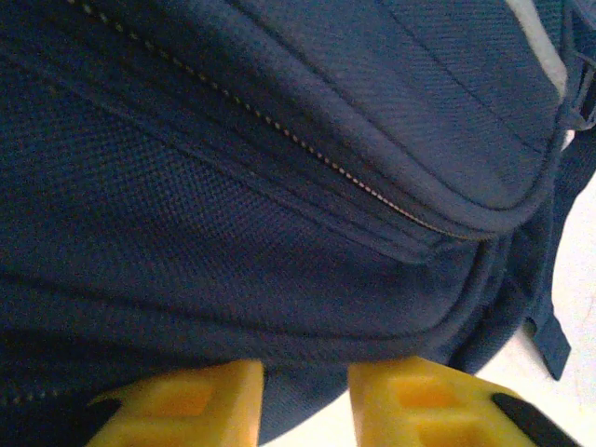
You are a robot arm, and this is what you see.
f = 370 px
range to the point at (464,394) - 2.5 inches
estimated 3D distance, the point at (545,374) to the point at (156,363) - 9.3 inches
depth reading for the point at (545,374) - 8.5 inches
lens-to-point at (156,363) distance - 2.6 inches
